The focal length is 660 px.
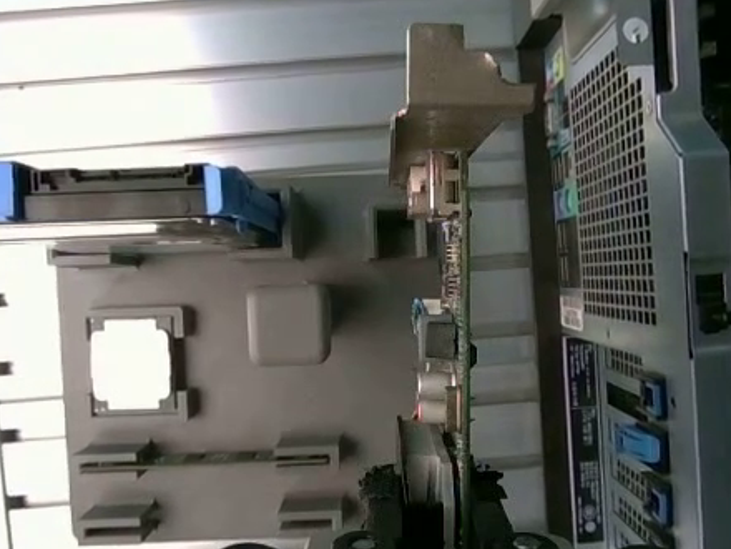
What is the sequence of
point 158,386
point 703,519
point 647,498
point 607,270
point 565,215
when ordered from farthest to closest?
point 158,386 → point 565,215 → point 607,270 → point 647,498 → point 703,519

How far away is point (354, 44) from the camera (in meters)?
0.385

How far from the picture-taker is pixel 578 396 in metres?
0.363

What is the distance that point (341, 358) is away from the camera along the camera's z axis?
379mm

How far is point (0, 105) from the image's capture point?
0.393 m

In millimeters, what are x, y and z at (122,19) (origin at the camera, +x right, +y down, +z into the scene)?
(-141, -148, 391)

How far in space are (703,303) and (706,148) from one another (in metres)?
0.051

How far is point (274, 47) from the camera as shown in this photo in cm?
38.7

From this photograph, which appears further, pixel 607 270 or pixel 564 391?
pixel 564 391

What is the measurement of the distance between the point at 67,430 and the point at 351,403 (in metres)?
0.165

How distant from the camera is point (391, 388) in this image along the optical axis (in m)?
0.378

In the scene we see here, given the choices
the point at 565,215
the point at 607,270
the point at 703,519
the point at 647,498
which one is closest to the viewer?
the point at 703,519

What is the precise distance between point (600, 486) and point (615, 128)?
0.679 feet

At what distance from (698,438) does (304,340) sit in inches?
5.49

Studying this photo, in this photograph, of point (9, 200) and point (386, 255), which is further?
point (386, 255)

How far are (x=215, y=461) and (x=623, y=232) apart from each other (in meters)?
0.246

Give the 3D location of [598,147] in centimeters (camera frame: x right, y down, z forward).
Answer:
(10.3, -5.6, 28.8)

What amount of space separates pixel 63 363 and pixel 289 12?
0.241 metres

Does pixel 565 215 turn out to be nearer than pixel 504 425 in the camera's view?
Yes

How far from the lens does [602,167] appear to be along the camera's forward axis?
0.285m

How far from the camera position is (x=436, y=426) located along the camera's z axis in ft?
0.513

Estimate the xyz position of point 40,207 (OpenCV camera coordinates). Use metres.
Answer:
(-0.112, -0.023, 0.232)

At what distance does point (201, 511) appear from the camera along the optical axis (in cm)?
37.9
